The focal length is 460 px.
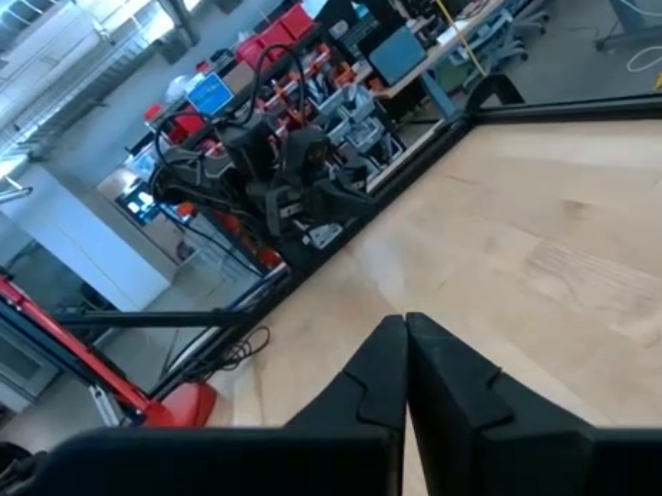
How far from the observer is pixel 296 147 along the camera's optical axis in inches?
23.24

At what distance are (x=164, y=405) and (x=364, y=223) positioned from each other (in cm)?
41.1

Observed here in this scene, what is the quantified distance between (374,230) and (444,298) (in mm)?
296

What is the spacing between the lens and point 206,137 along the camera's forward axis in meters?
2.264

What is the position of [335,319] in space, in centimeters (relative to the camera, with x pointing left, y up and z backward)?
(-0.7, -8.8, -56.7)

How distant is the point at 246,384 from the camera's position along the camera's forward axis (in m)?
0.614

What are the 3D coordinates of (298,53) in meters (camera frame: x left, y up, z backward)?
(0.154, 0.960, -2.285)

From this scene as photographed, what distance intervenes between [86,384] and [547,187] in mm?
698

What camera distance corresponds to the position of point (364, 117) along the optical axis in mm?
2325

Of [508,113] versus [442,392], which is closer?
[442,392]

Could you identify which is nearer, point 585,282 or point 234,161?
point 585,282

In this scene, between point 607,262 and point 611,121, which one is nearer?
point 607,262

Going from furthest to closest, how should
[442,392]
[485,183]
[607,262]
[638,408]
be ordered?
[485,183] > [607,262] > [638,408] > [442,392]

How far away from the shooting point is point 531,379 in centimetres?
29.3

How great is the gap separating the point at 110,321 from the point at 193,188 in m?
0.245

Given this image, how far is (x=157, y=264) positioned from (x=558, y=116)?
5.507 meters

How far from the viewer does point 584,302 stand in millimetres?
310

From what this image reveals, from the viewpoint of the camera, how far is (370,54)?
2.270 m

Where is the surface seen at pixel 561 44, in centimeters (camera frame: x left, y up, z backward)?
(-179.4, 158.3, -347.4)

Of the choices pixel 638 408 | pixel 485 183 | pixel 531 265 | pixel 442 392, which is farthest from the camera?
pixel 485 183

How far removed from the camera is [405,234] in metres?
0.617

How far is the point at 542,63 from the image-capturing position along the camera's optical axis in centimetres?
345.5

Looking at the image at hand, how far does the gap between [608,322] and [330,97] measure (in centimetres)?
215.2
